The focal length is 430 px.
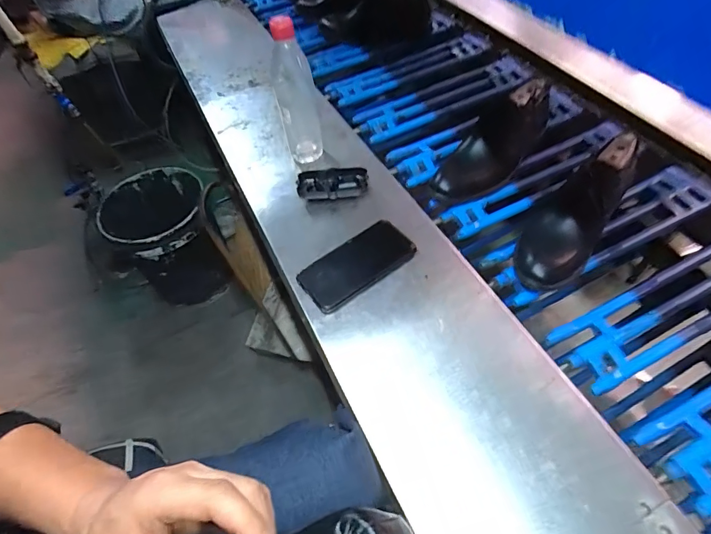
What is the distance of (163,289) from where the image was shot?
1.486 metres

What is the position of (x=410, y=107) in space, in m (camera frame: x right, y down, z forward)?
(0.114, -0.332, 0.888)

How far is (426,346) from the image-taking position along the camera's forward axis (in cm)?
52.4

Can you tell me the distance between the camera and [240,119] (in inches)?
33.31

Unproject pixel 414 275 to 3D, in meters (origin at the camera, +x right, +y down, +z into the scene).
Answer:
(0.081, 0.012, 0.585)

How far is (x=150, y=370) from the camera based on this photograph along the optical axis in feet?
4.538

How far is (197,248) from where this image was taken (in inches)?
55.52

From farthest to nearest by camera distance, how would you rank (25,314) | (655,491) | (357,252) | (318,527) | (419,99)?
1. (25,314)
2. (419,99)
3. (357,252)
4. (655,491)
5. (318,527)

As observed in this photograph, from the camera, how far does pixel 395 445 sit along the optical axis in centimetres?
45.7

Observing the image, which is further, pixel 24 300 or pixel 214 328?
pixel 24 300

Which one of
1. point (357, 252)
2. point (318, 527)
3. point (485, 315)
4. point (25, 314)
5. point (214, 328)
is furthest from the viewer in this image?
point (25, 314)

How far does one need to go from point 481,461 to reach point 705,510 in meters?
0.230

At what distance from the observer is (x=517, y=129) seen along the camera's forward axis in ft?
2.246

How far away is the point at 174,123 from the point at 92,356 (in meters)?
0.834

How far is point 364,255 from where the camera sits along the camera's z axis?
60.5 centimetres

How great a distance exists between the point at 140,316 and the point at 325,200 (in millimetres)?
1100

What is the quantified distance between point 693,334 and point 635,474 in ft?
0.758

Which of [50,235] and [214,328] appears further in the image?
[50,235]

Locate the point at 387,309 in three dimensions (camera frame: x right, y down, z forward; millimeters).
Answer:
(42, 56, 560)

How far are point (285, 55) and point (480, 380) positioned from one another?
0.518 metres

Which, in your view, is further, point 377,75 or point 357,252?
point 377,75

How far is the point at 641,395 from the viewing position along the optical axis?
2.321ft

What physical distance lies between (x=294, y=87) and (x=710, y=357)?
2.732 ft
